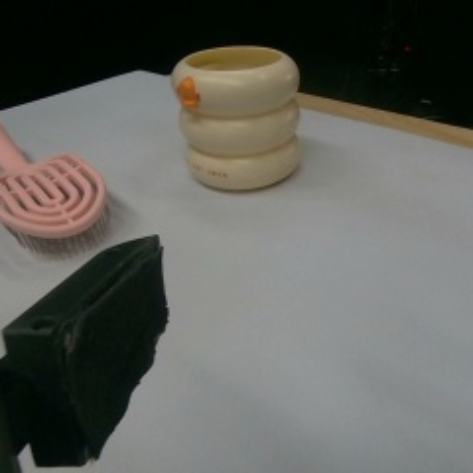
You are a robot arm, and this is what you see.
Please report the distance between the lens and the hairbrush.
Answer:
31.6 cm.
Point to the cup, then give the depth in cm.
Answer:
(239, 117), 32.3 cm
